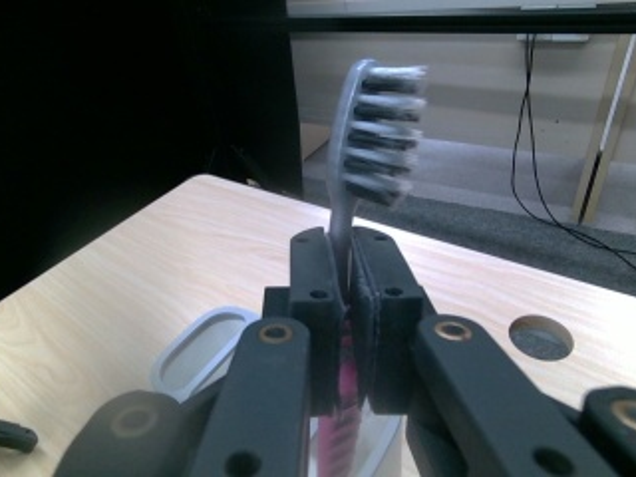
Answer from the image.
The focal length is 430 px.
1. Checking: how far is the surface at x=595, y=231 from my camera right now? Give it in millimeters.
I'd say 1441 millimeters.
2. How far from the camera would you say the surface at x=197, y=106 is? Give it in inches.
That's 58.5 inches.
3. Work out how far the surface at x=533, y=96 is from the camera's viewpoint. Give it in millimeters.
1325 millimeters, roughly.
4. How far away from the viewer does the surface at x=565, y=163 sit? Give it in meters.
1.409 meters or so.
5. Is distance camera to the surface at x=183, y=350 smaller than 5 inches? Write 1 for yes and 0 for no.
0
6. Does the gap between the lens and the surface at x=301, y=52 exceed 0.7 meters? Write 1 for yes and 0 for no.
1
